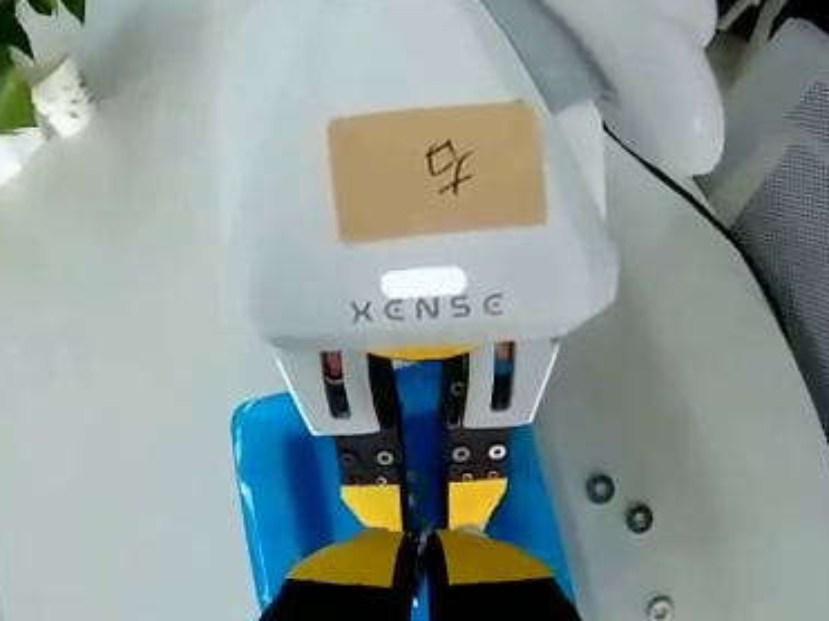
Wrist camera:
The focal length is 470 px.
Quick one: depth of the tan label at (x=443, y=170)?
I'd say 5.3 centimetres.
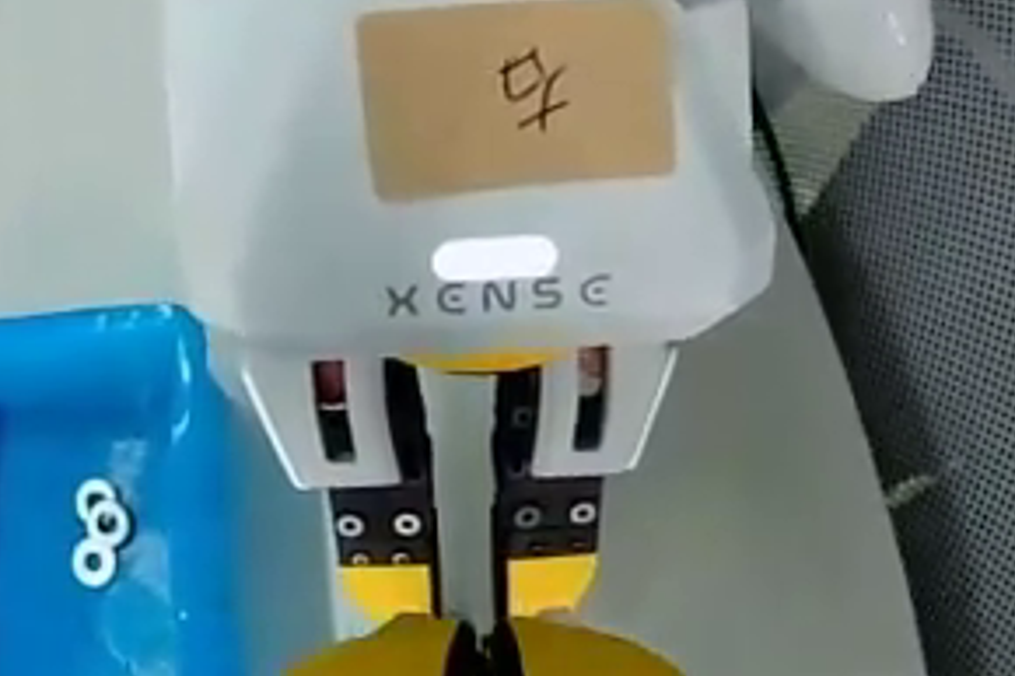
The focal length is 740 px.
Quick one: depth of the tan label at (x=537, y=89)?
I'd say 5.6 centimetres.
